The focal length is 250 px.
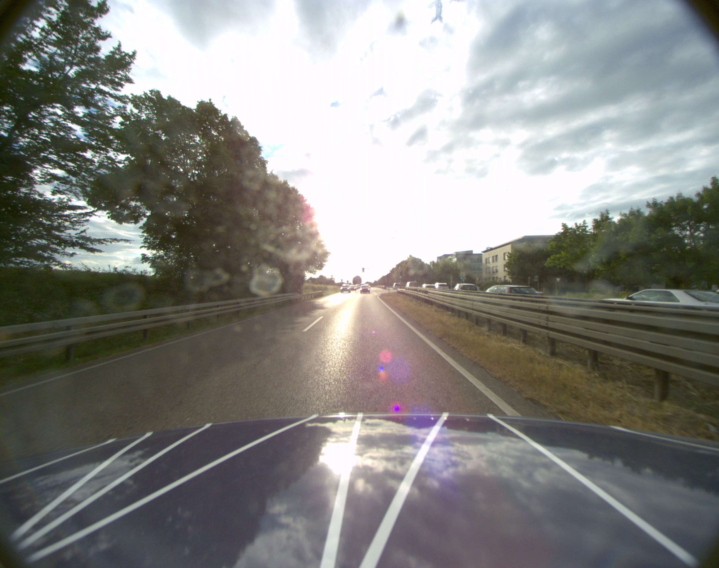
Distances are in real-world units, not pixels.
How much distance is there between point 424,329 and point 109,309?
12726 mm

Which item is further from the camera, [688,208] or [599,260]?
[599,260]

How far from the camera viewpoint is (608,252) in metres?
25.1

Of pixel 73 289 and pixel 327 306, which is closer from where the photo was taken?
pixel 73 289

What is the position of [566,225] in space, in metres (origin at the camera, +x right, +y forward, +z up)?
(28.81, 35.30, 8.64)

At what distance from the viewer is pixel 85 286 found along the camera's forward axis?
419 inches

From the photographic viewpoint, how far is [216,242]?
17629 mm

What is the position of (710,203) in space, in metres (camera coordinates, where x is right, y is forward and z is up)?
(27.79, 20.08, 6.61)

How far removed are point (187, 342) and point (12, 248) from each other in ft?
21.2

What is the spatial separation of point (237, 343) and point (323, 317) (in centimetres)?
595

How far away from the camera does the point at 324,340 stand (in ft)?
25.0

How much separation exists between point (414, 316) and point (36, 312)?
13.7 meters

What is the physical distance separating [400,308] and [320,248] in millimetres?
19195

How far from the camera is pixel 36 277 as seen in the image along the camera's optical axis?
8559 millimetres

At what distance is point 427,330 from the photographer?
856 cm

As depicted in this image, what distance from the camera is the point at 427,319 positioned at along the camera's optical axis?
1075 centimetres

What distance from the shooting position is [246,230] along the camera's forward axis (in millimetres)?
14926

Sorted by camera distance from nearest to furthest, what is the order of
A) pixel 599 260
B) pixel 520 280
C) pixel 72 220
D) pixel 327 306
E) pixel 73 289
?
1. pixel 72 220
2. pixel 73 289
3. pixel 327 306
4. pixel 599 260
5. pixel 520 280

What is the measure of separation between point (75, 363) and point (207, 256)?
1112 cm

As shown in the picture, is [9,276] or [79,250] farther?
[79,250]

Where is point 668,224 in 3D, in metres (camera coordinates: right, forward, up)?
(26.25, 21.52, 5.32)

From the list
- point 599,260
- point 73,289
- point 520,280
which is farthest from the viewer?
point 520,280

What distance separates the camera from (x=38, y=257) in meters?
8.54
